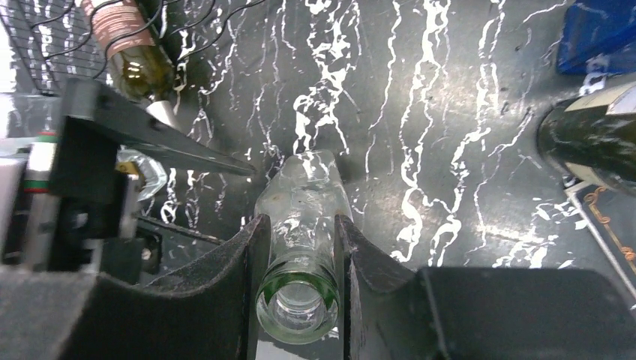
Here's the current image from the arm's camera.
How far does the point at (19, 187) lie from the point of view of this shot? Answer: 15.2 centimetres
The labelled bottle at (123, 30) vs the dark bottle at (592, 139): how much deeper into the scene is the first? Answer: 18.0 centimetres
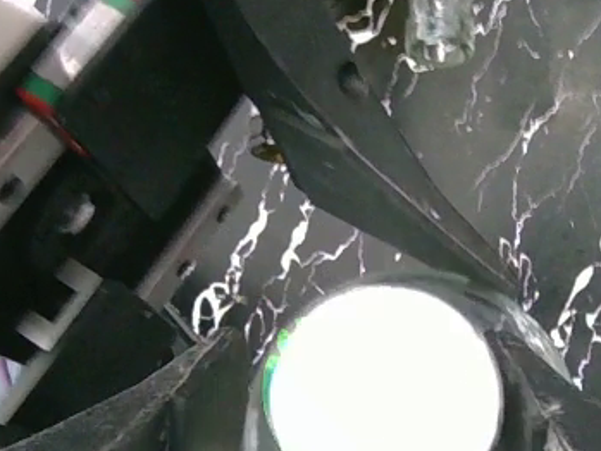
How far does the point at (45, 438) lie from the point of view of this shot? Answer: 9.4 centimetres
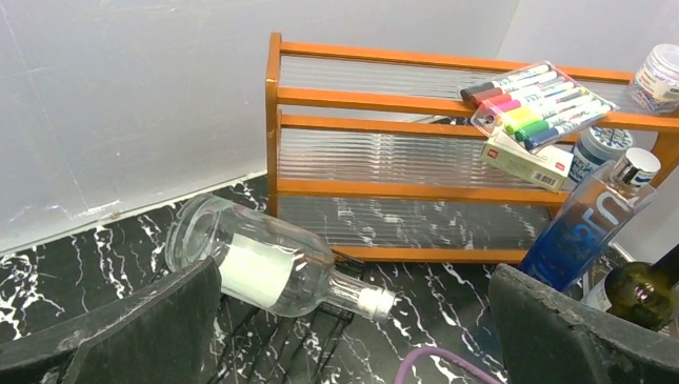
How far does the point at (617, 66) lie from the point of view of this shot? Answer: 71.3 centimetres
